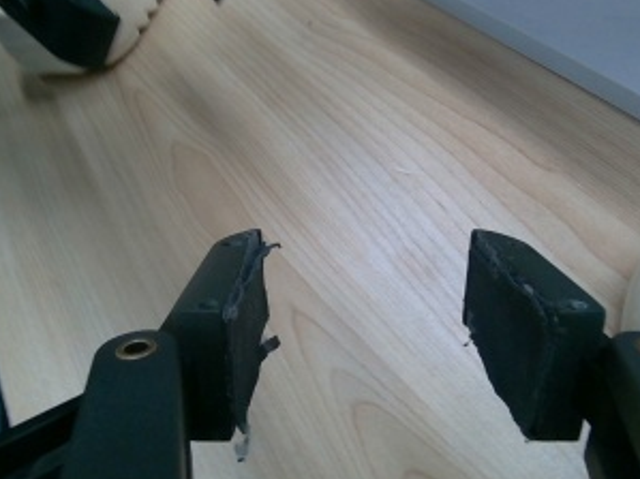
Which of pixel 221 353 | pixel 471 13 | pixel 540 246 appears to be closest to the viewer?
pixel 221 353

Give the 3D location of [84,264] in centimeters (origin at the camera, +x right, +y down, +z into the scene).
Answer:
(-11.8, 1.2, 23.6)

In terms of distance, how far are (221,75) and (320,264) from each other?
0.478 feet

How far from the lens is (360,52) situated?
26.8 cm

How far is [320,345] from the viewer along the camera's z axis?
189 millimetres

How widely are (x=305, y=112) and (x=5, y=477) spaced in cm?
22.0

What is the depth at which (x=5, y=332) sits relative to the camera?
0.743 feet

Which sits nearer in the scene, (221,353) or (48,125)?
(221,353)

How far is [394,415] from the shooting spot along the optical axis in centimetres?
17.1

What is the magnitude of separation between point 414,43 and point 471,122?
67mm

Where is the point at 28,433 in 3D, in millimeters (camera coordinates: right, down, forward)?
(-40, 27, 64)

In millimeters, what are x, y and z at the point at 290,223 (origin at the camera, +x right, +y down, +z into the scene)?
(-14, -8, 221)

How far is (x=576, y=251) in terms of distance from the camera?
18.5 centimetres

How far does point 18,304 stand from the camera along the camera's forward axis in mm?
233

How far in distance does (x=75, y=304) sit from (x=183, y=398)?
193mm

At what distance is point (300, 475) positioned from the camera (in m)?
0.17

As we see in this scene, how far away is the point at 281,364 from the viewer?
18.9cm

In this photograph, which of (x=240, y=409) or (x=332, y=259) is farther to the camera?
(x=332, y=259)

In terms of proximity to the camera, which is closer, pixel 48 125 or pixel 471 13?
pixel 471 13

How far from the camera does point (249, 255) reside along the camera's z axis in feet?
0.31

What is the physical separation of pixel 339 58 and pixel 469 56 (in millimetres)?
73

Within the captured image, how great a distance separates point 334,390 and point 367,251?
61mm

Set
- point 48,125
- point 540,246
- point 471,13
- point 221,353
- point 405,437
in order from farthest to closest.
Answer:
point 48,125, point 471,13, point 540,246, point 405,437, point 221,353
